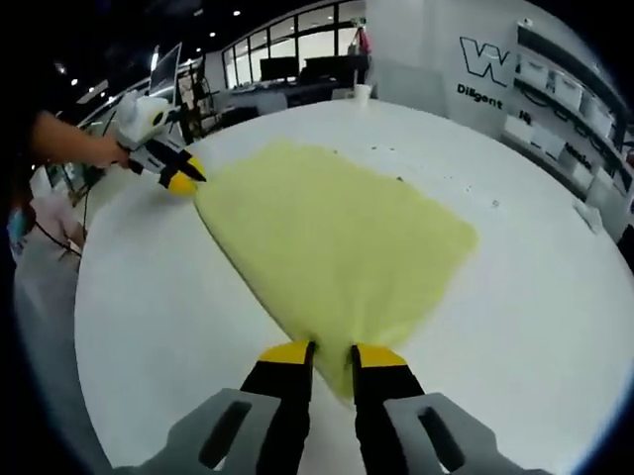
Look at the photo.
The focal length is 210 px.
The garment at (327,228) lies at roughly 0.197 m from the camera.
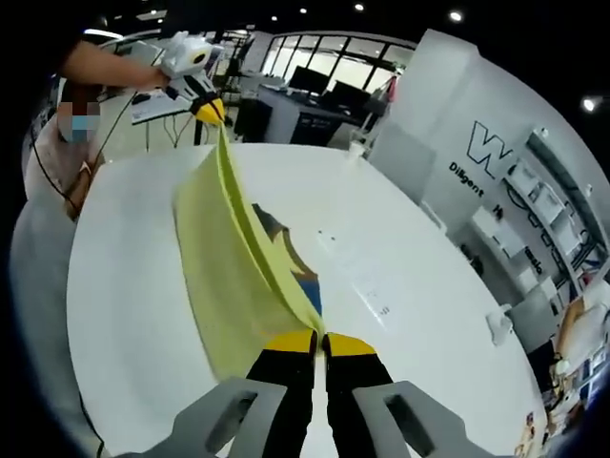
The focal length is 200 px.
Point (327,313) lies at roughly 0.330 m from the camera.
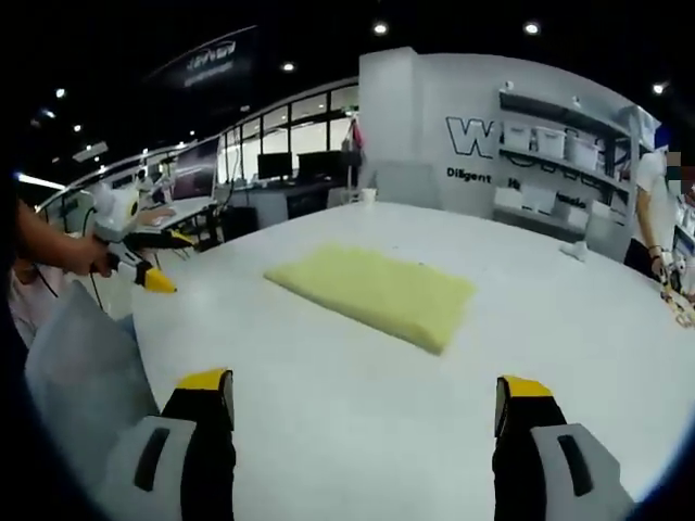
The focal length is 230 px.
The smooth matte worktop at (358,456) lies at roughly 0.151 m from the camera.
